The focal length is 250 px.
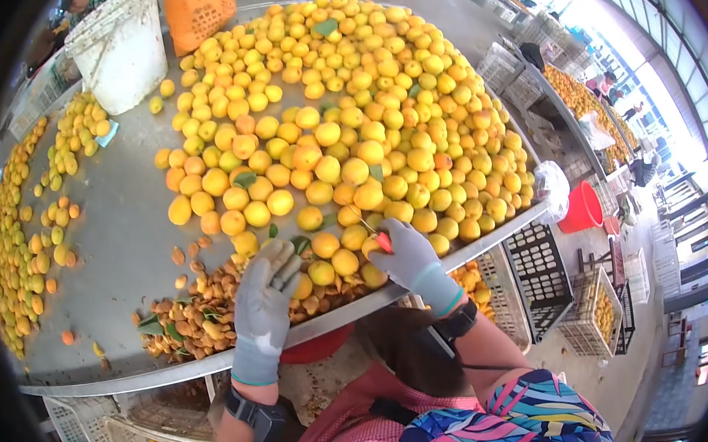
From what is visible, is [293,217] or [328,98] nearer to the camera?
[293,217]

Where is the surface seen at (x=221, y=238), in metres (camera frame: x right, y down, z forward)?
(-0.237, 0.030, 0.405)

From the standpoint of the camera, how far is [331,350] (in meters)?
0.534

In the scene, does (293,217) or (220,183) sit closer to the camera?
(220,183)

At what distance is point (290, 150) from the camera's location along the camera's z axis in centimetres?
42.8

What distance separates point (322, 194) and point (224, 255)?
0.664ft

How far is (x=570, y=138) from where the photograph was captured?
1646mm

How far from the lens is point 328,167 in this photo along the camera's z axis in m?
0.408

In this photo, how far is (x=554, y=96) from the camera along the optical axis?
0.980m

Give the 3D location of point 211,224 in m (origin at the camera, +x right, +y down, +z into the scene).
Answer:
(-0.236, 0.004, 0.371)

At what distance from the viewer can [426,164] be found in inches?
18.34

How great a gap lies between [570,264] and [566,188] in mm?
923

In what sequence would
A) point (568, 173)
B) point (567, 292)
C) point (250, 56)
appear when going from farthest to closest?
point (568, 173) > point (567, 292) > point (250, 56)

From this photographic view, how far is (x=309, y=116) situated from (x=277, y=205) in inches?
7.51

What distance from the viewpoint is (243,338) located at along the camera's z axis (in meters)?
0.247

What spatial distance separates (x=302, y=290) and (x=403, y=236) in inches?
6.76

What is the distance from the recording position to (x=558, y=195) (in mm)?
561

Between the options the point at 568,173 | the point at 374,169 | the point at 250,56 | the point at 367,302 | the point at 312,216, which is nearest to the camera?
the point at 367,302

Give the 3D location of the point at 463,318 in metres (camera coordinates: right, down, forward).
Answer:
(0.142, 0.127, 0.290)

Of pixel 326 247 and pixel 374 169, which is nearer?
pixel 326 247

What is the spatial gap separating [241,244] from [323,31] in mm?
552

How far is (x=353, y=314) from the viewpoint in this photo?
35.4 centimetres

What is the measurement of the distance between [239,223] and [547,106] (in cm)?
263.0
